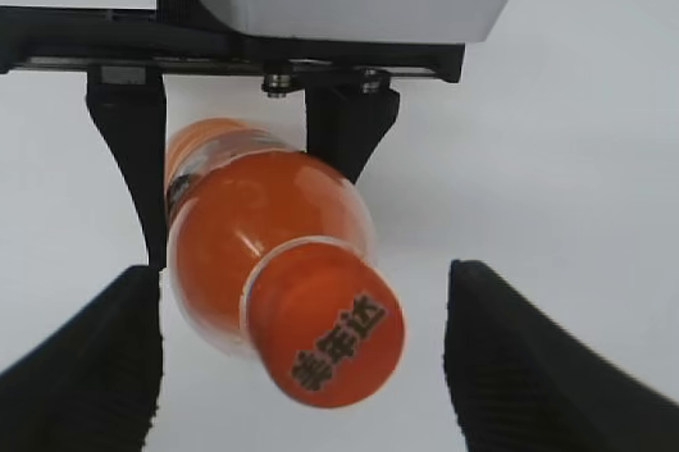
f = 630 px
Q1. From the hand camera, give the bottle's vertical offset from the gripper centerline. (in cm) Return JSON. Positive means up.
A1. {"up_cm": 0.2}

Q2. What's the horizontal offset of the cap at <326, 318> from the tool tip in this view in cm? Return JSON. Positive means right.
A2. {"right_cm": 0.3}

Q3. How far ahead of your fingertips is the bottle, counting only the way the gripper faces in cm? Return JSON.
A3. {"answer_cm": 1.0}

